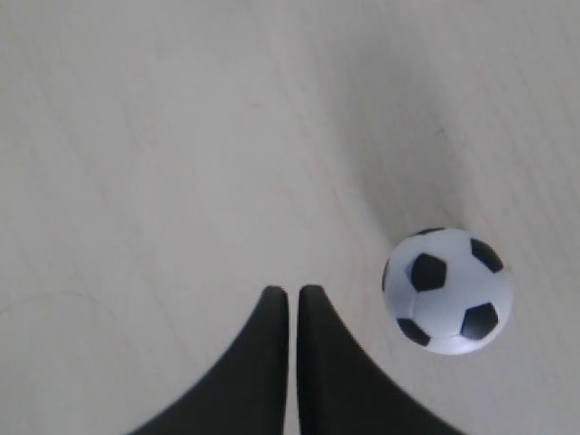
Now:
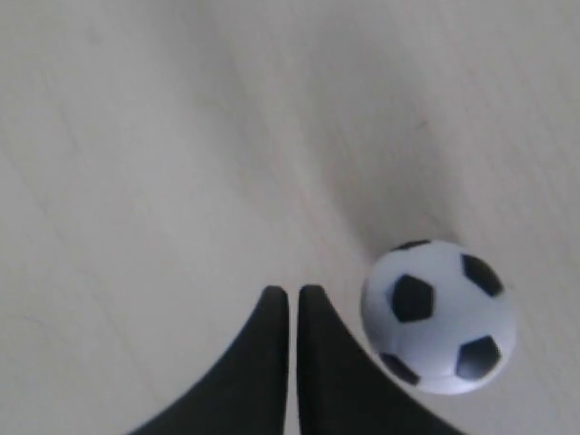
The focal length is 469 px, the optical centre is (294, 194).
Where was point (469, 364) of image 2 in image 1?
[472, 327]
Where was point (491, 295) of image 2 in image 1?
[493, 271]
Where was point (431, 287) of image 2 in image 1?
[444, 263]
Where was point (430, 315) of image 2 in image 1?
[442, 285]
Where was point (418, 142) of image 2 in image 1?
[435, 146]
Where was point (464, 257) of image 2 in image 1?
[472, 240]
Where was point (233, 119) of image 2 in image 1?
[276, 120]
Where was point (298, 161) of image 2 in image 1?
[331, 158]
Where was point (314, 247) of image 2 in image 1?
[341, 233]
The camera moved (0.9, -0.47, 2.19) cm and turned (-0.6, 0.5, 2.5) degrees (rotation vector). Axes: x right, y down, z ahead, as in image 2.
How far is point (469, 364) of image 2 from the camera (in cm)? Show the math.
Match in image 1: (472, 327)
Lens distortion: small
Without the rotation = (472, 327) rotated by (0.6, -0.5, -2.5) degrees = (472, 314)
Parallax in y = 314 − 364 = -50 px
Pixels from centre = 314 − 194 = 120 px
Depth = (focal length × move down − pixels from centre × move ahead) ÷ parallax = (469 × (-0.47) − 120 × 2.19) ÷ (-50) = (-220.43 − 262.8) ÷ (-50) = -483.23 ÷ (-50) = 9.7 cm
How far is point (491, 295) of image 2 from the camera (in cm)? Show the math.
Match in image 1: (493, 271)
Lens distortion: small
Without the rotation = (493, 271) rotated by (0.6, -0.5, -2.5) degrees = (491, 257)
Parallax in y = 257 − 295 = -38 px
Pixels from centre = 257 − 194 = 63 px
Depth = (focal length × move down − pixels from centre × move ahead) ÷ parallax = (469 × (-0.47) − 63 × 2.19) ÷ (-38) = (-220.43 − 137.97) ÷ (-38) = -358.4 ÷ (-38) = 9.4 cm
